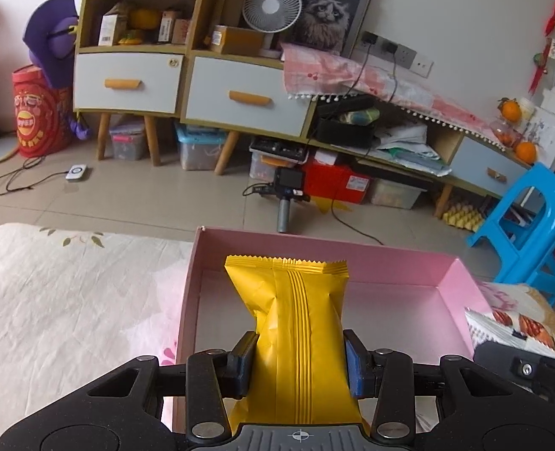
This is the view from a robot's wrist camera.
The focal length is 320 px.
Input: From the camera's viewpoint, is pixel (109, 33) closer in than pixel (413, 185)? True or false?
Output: true
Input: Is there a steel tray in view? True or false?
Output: false
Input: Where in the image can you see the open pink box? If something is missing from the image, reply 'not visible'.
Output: (408, 263)
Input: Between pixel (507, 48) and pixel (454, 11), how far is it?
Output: about 31.3 cm
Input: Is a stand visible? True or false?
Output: true
